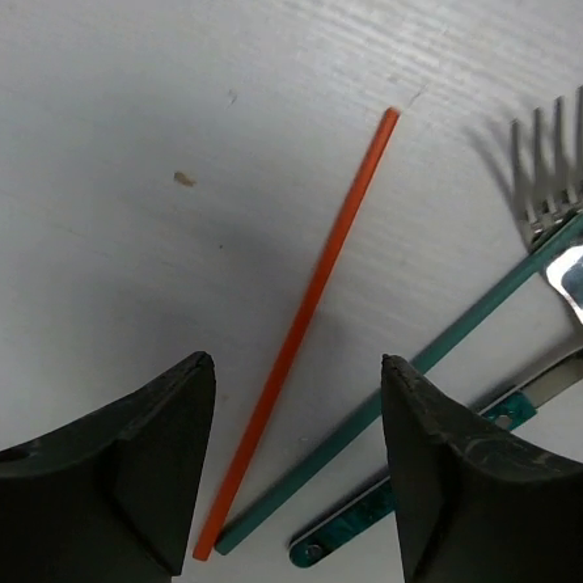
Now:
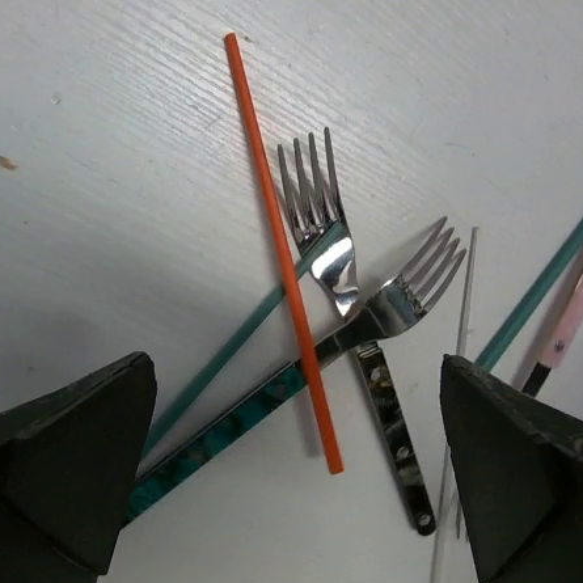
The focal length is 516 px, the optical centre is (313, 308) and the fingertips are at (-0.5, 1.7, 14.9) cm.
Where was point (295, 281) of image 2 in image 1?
[522, 287]
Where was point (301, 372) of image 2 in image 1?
[530, 399]
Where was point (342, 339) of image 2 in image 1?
out of view
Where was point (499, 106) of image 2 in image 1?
out of view
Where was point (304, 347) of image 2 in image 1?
[533, 369]
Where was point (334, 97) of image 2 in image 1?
[581, 34]
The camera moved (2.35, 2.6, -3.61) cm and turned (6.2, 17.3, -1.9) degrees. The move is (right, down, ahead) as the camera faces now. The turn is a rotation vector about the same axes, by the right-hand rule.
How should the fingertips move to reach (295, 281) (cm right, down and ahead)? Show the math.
Match in image 1: (522, 287)
Lens distortion: small
Corrected for the turn = (522, 287) rotated by (-6.2, -17.3, 1.9) degrees = (356, 347)
Shift in y = 347 - 281 = 66 px
Pixels from centre = 347 - 308 = 39 px
Depth = (focal length * move down - pixels from centre * move ahead) / shift = (516 * 2.6 - 39 * (-3.61)) / 66 = (1341.6 - (-140.79)) / 66 = 1482.39 / 66 = 22.5 cm
Right of the camera = (x - centre x) * depth / focal length = (295 - 313) * 22.5 / 516 = -0.8 cm
Down from the camera = (y - centre y) * depth / focal length = (281 - 308) * 22.5 / 516 = -1.2 cm
From the fingertips = (right, down, depth) - fingertips = (-0.8, -1.2, 22.5) - (-0.5, 1.7, 14.9) = (-0.3, -2.9, 7.6) cm
Between the fingers? no
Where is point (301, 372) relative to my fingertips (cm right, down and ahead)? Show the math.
Match in image 1: (530, 399)
Lens distortion: small
Corrected for the turn = (530, 399) rotated by (-6.2, -17.3, 1.9) degrees = (362, 454)
Shift in y = 454 - 372 = 82 px
Pixels from centre = 454 - 308 = 146 px
Depth = (focal length * move down - pixels from centre * move ahead) / shift = (516 * 2.6 - 146 * (-3.61)) / 82 = (1341.6 - (-527.06)) / 82 = 1868.66 / 82 = 22.8 cm
Right of the camera = (x - centre x) * depth / focal length = (301 - 313) * 22.8 / 516 = -0.5 cm
Down from the camera = (y - centre y) * depth / focal length = (372 - 308) * 22.8 / 516 = 2.8 cm
From the fingertips = (right, down, depth) - fingertips = (-0.5, 2.8, 22.8) - (-0.5, 1.7, 14.9) = (0.0, 1.1, 7.9) cm
Between the fingers? no
